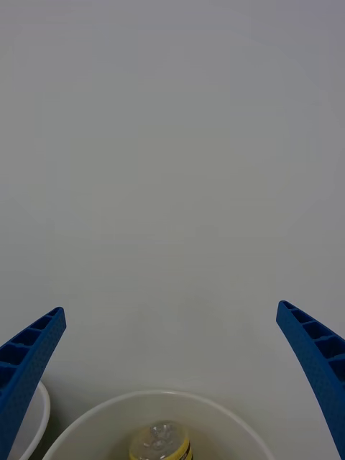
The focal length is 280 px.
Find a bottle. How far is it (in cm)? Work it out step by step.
Pixel: (165, 440)
Opposite edges: (132, 440), (189, 440)
Size in pixels = 189 − 132 = 57 px
Physical size ≈ 6.0 cm
Depth = focal length × physical size ÷ size in pixels = 280 × 6.0 ÷ 57 = 29.5 cm
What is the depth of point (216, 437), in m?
0.286
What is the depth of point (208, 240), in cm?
32.9
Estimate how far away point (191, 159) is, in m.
0.340
